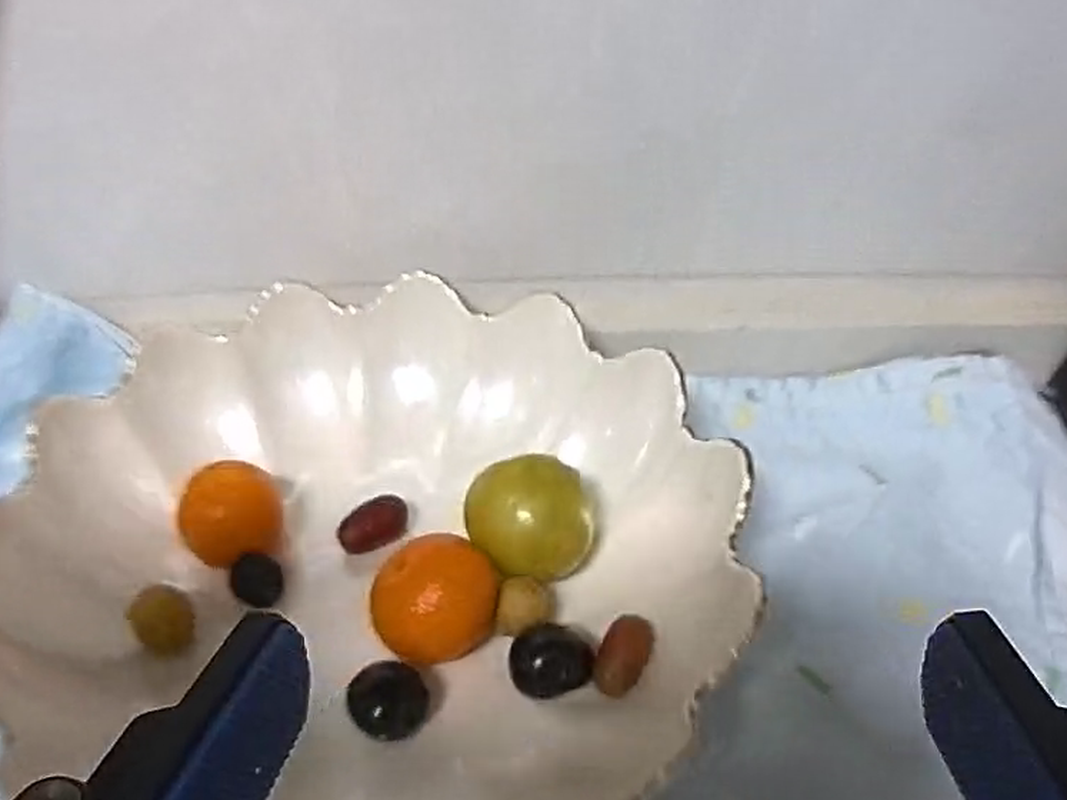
**Could you tell me whether the green round fruit at pixel (527,517) would fit into a gap 0.03 m wide?**
No.

**what is distance of the white scalloped bowl at pixel (400,395) to the camera**
0.381 m.

